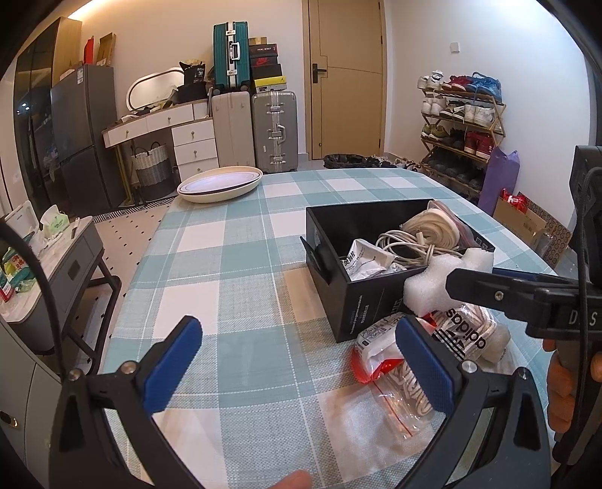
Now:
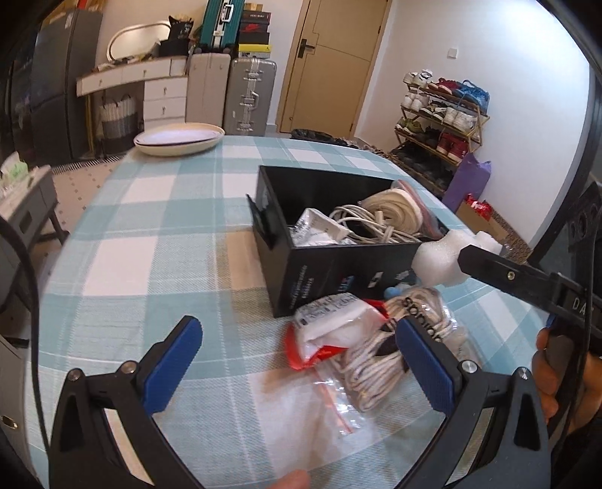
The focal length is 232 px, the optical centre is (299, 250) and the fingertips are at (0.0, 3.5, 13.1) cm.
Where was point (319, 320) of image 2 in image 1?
[377, 339]
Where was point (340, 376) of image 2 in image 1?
[399, 388]
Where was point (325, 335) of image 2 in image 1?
[385, 350]
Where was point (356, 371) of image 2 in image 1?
[412, 380]
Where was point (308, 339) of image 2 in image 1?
[370, 356]
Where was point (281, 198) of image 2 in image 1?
[330, 234]
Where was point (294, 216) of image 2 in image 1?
[344, 249]
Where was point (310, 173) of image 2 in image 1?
[353, 207]
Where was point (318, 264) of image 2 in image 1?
[371, 291]
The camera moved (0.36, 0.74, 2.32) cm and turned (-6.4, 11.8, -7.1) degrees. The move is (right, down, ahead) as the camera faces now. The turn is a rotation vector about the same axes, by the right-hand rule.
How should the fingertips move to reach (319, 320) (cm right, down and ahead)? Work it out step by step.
Same point in image 1: (377, 339)
Lens distortion: small
With the camera's turn undone = (377, 339) rotated by (6.4, -11.8, 7.1) degrees = (316, 313)
Disparity in y = 313 - 320 = -7 px, too small to triangulate
Estimated depth ≈ 13.2 cm
Right of the camera ≈ 1.1 cm
Down from the camera ≈ 4.2 cm
From the fingertips = (right, down, depth) - fingertips = (1.1, 4.2, 13.2) - (0.0, 3.5, 13.1) = (1.1, 0.7, 0.1) cm
Between the fingers? yes
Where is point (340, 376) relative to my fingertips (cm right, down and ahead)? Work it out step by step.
Same point in image 1: (399, 388)
Lens distortion: too large to triangulate
Estimated depth ≈ 14.2 cm
Right of the camera ≈ 2.8 cm
Down from the camera ≈ 8.8 cm
From the fingertips = (right, down, depth) - fingertips = (2.8, 8.8, 14.2) - (0.0, 3.5, 13.1) = (2.8, 5.3, 1.1) cm
Between the fingers? no
